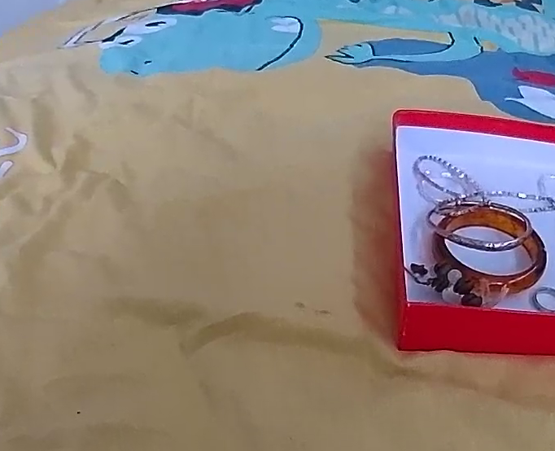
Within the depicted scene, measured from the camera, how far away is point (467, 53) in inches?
23.23

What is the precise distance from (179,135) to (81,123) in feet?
0.438

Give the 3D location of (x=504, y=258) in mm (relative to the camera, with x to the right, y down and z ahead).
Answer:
(141, 17, 293)

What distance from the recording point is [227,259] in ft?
1.027

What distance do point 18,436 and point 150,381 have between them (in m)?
0.079

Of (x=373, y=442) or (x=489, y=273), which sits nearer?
(x=373, y=442)

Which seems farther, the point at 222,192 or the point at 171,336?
the point at 222,192

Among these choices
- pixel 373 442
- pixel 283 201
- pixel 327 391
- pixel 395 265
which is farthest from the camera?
pixel 283 201

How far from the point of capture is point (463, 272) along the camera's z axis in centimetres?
27.8

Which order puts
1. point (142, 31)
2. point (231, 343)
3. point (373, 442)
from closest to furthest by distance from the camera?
1. point (373, 442)
2. point (231, 343)
3. point (142, 31)

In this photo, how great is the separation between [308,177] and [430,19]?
0.475 metres

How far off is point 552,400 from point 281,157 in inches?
10.93

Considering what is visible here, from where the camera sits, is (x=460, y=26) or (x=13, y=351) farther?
(x=460, y=26)

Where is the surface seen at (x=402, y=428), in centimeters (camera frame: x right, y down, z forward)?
(5.5, 9.1, 20.8)

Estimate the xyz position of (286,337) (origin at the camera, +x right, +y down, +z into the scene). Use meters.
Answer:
(0.005, 0.058, 0.258)

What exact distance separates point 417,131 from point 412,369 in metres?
0.218

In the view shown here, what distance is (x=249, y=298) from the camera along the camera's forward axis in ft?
0.928

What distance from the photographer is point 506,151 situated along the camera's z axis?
15.05 inches

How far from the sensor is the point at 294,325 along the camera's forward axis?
0.262 m

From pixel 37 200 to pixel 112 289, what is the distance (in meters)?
0.157

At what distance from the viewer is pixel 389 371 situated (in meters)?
0.236

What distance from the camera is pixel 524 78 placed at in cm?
53.1

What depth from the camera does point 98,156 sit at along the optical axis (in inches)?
17.57
